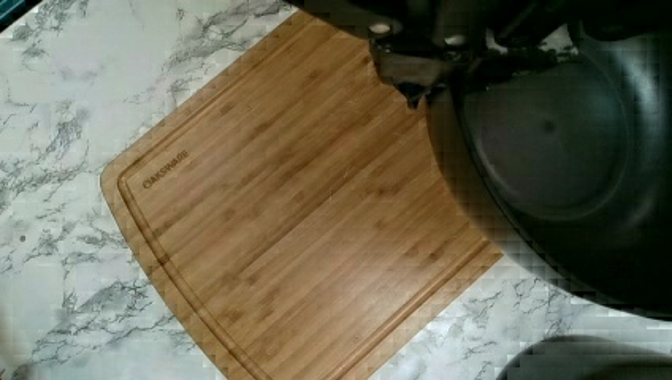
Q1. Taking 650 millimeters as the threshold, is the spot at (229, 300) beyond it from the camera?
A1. no

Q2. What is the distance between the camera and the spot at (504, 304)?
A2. ~419 millimeters

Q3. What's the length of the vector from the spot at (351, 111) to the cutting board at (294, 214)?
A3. ~108 millimeters

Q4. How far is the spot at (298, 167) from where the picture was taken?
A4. ~441 millimeters

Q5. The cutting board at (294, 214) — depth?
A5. ~434 millimeters

